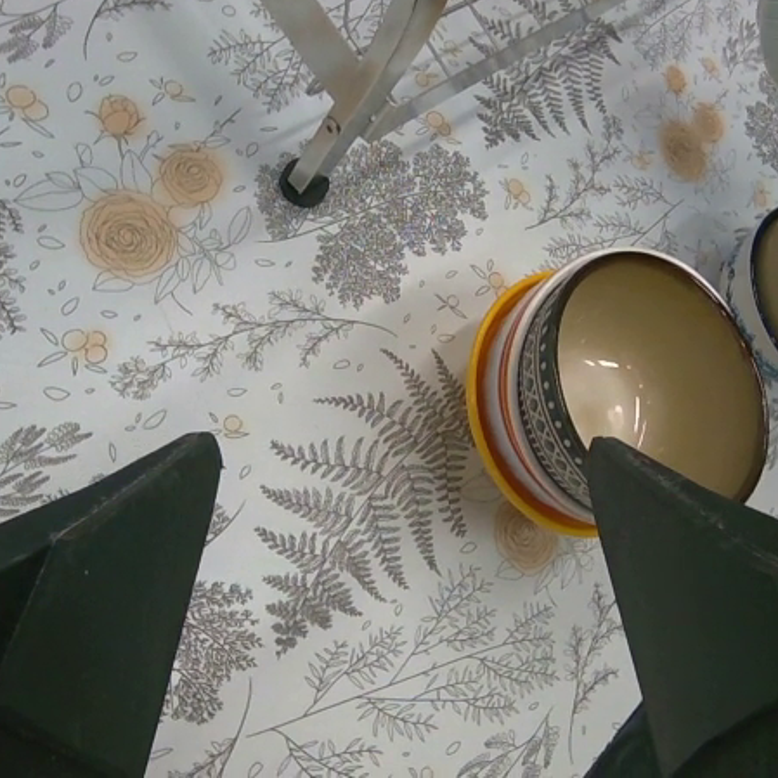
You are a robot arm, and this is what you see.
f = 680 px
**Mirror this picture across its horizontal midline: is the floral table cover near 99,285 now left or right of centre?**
Left.

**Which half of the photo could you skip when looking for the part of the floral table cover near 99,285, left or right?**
Right.

